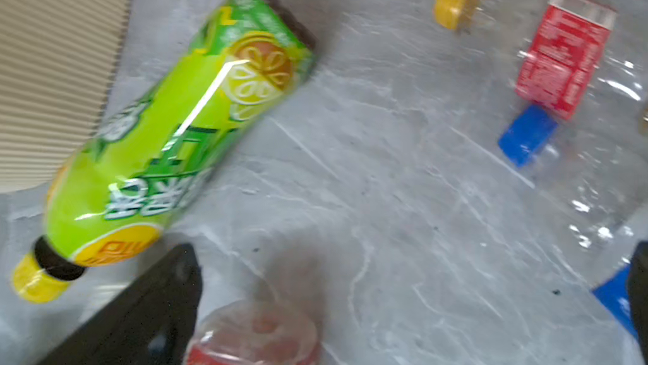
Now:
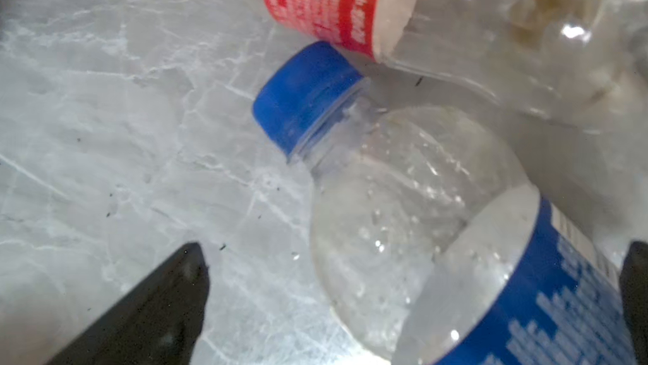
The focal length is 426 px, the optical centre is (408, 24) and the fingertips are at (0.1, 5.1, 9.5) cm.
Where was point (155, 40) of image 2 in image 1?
[409, 92]
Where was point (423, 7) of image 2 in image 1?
[599, 93]
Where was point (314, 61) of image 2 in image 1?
[538, 112]
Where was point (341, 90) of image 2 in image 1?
[551, 131]
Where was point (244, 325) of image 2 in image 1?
[443, 284]
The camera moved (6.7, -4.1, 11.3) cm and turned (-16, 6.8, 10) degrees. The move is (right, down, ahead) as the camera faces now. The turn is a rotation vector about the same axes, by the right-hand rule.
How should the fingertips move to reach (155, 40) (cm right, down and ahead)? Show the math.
In image 1: (409, 92)
Lens distortion: small
Corrected for the turn = (409, 92) rotated by (16, -6.8, -10) degrees = (360, -24)
Parallax in x = 360 - 155 = 205 px
Pixels from centre = 360 - 408 = -48 px
Depth = (focal length * move right - pixels from centre * move ahead) / parallax = (426 * 6.7 - (-48) * 11.3) / 205 = (2854.2 - (-542.4)) / 205 = 3396.6 / 205 = 16.6 cm
Right of the camera = (x - centre x) * depth / focal length = (155 - 408) * 16.6 / 426 = -9.9 cm
Down from the camera = (y - centre y) * depth / focal length = (40 - 24) * 16.6 / 426 = 0.6 cm
From the fingertips = (right, down, depth) - fingertips = (-9.9, 0.6, 16.6) - (0.1, 5.1, 9.5) = (-10.0, -4.5, 7.1) cm
If I closed now, would that point be between the fingertips? no
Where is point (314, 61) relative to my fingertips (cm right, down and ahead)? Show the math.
In image 1: (538, 112)
Lens distortion: small
Corrected for the turn = (538, 112) rotated by (16, -6.8, -10) degrees = (486, -27)
Parallax in x = 486 - 314 = 172 px
Pixels from centre = 486 - 408 = 78 px
Depth = (focal length * move right - pixels from centre * move ahead) / parallax = (426 * 6.7 - 78 * 11.3) / 172 = (2854.2 - 881.4) / 172 = 1972.8 / 172 = 11.5 cm
Right of the camera = (x - centre x) * depth / focal length = (314 - 408) * 11.5 / 426 = -2.5 cm
Down from the camera = (y - centre y) * depth / focal length = (61 - 24) * 11.5 / 426 = 1.0 cm
From the fingertips = (right, down, depth) - fingertips = (-2.5, 1.0, 11.5) - (0.1, 5.1, 9.5) = (-2.6, -4.1, 2.0) cm
If I closed now, would that point be between the fingertips? no
